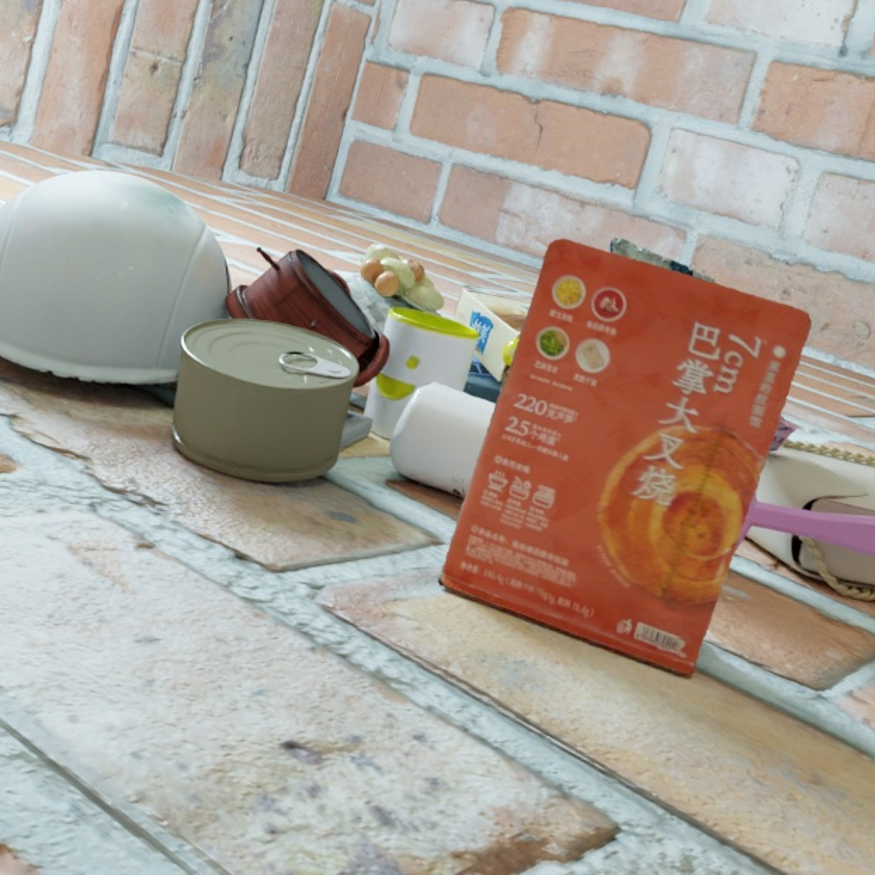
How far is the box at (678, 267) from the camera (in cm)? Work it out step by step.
Edges: (621, 238), (786, 442)
Real size ≈ 21.2 cm
Size in pixels = √((786 - 621)² + (442 - 238)²) = 262 px
Focal length ≈ 1290 px
Depth = focal length × real size / size in pixels = 1290 × 21.2 / 262 = 104.4 cm
